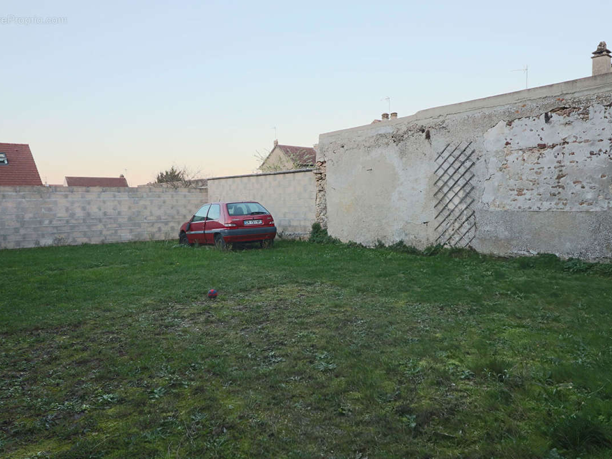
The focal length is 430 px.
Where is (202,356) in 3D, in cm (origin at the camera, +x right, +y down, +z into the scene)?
(-101, 123, 425)

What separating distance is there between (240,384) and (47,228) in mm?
13799

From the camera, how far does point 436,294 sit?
21.2 ft

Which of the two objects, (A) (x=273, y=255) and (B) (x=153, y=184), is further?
(B) (x=153, y=184)

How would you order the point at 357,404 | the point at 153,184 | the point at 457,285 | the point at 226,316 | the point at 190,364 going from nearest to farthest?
the point at 357,404 < the point at 190,364 < the point at 226,316 < the point at 457,285 < the point at 153,184

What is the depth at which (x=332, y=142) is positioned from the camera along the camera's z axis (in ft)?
43.5

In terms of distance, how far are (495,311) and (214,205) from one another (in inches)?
348

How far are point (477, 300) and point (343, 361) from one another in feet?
9.65

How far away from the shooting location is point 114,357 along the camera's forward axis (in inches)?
170

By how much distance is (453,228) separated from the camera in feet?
33.1

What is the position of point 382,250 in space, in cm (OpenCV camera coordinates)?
(199, 55, 1134)

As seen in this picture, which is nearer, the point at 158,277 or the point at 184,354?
the point at 184,354

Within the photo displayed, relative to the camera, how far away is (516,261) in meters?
8.76

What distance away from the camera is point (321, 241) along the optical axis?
13480mm

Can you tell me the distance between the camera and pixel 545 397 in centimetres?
307

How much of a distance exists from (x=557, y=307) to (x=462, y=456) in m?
3.88

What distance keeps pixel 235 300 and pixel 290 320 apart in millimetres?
1495

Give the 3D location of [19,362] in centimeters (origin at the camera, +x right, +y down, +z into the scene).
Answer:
(-279, 130, 427)

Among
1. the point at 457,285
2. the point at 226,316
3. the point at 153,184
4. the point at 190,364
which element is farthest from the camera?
the point at 153,184

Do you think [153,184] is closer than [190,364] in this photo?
No

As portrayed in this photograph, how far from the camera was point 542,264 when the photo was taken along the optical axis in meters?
8.42

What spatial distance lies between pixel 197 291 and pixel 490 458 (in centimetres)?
551

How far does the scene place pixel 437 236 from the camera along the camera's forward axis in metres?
10.5
